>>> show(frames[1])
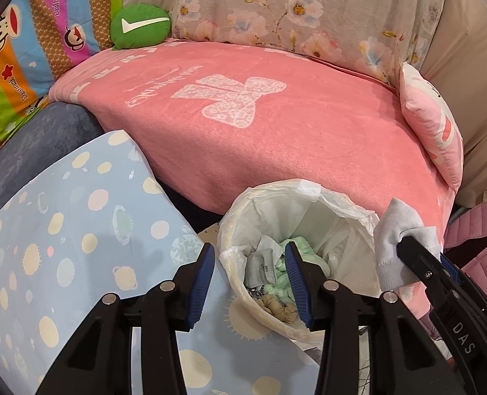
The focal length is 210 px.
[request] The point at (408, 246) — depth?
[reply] 10.8 centimeters
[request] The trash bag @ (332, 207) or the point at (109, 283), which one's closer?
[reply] the point at (109, 283)
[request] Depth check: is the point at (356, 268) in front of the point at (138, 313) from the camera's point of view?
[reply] no
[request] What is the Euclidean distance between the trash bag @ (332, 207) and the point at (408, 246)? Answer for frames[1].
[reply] 20.6 centimeters
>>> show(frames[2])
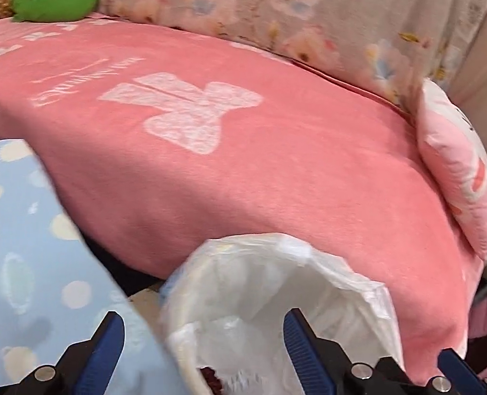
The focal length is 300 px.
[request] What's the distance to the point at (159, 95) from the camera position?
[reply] 47.3 centimeters
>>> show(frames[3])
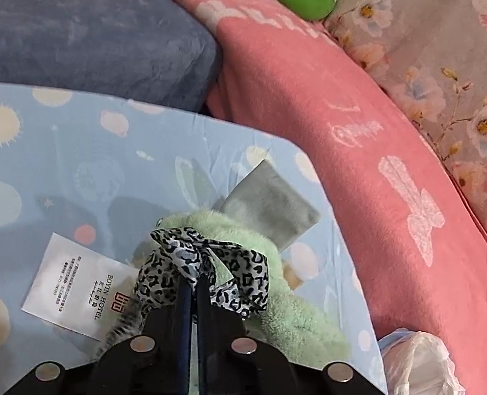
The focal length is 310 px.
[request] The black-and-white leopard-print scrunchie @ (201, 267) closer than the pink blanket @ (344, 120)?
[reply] yes
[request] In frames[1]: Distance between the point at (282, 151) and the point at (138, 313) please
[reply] 32.3 centimeters
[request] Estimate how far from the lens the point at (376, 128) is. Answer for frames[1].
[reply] 42.4 centimeters
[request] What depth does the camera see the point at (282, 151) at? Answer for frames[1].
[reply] 34.2 centimeters
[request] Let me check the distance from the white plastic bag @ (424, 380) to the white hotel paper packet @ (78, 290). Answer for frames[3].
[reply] 63.0 centimeters
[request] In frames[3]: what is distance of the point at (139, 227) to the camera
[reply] 27.1 centimeters
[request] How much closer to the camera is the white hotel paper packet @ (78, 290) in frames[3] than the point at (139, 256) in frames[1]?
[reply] 4.7 centimeters
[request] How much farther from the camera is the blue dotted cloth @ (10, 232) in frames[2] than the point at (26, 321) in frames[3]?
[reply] 8.2 centimeters
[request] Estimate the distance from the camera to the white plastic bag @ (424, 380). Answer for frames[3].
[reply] 45.7 centimeters
